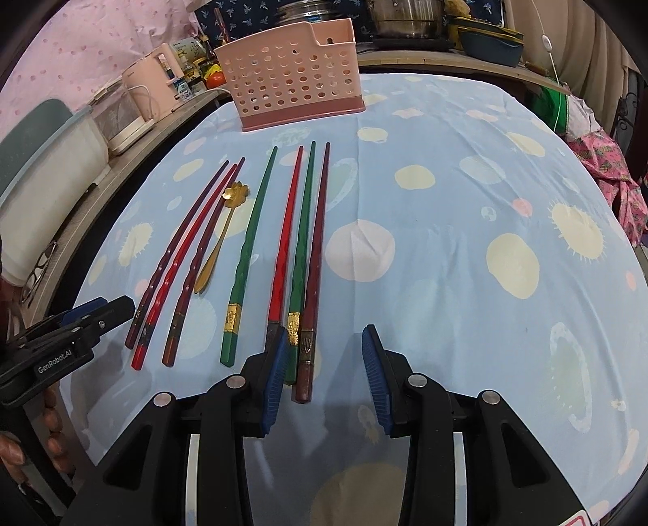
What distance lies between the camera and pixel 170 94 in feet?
1.700

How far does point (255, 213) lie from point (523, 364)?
21.6 cm

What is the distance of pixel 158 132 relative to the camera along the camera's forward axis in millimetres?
396

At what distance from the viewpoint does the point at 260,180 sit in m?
0.232

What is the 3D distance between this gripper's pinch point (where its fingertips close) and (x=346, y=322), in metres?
0.015

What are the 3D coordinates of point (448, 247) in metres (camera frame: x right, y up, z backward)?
(0.078, 0.015, -0.146)

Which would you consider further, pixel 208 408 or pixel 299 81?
pixel 299 81

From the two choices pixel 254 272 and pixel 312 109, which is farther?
pixel 312 109

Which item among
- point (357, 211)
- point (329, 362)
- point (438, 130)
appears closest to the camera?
point (329, 362)

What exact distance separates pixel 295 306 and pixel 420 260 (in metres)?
0.080

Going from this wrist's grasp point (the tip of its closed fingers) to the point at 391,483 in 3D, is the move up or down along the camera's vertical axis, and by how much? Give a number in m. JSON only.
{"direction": "down", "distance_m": 0.061}

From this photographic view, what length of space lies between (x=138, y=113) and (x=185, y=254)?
0.677 metres

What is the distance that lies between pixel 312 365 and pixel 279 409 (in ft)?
0.098

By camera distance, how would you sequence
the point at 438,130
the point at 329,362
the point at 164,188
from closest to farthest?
the point at 329,362
the point at 438,130
the point at 164,188

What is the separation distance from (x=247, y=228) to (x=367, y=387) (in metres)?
0.144

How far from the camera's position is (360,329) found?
0.131 metres

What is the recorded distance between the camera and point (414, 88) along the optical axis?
331mm

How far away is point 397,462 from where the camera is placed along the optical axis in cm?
8.8

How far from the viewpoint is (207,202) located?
23.7 cm

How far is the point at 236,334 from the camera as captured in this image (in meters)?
0.143

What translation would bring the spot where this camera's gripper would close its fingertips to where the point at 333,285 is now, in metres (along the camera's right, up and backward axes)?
(0.004, 0.028, -0.021)

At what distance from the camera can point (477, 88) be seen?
325mm

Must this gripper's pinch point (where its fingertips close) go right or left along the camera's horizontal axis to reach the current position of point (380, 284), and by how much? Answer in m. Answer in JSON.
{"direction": "right", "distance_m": 0.031}

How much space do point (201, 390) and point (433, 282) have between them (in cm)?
15.4

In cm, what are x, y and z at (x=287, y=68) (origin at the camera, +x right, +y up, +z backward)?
(-4.9, 26.1, -24.1)

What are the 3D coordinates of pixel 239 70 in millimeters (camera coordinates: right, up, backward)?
(-115, 271, -241)

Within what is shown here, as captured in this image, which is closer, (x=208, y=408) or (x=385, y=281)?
(x=208, y=408)
